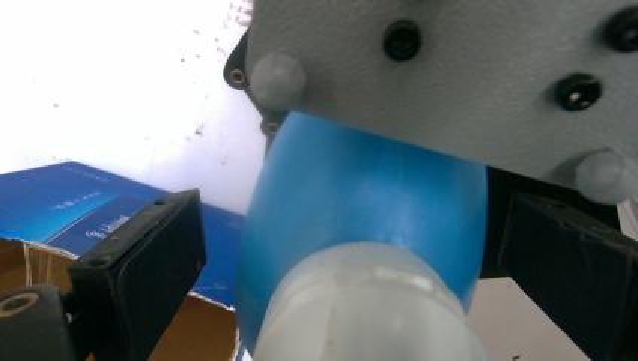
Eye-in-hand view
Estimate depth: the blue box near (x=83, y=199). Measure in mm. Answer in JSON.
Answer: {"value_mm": 290}
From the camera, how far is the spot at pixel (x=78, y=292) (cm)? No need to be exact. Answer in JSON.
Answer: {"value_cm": 6}
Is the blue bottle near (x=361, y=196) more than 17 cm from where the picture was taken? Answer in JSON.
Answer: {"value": false}
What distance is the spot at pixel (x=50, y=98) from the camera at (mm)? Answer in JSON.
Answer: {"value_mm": 349}
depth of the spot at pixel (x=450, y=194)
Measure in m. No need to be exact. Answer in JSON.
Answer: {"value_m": 0.08}
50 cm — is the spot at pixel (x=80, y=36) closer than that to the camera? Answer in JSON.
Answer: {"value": true}
